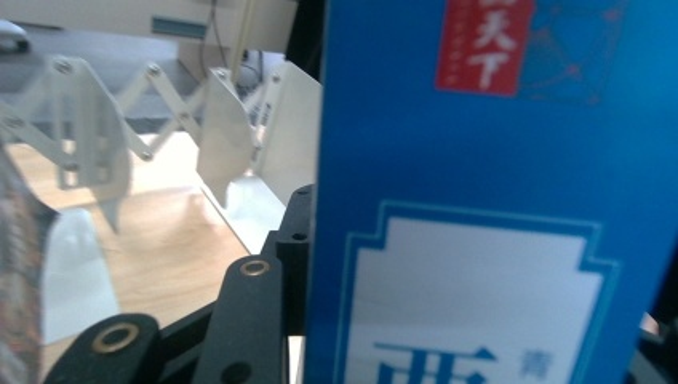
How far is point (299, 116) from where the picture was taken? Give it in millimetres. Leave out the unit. 416
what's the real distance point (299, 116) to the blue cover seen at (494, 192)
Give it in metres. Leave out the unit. 0.387
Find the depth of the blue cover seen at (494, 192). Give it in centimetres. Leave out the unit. 4.6
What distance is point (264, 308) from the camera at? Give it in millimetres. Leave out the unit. 65
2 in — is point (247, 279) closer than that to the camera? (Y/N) N
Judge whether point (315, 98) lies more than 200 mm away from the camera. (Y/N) Y
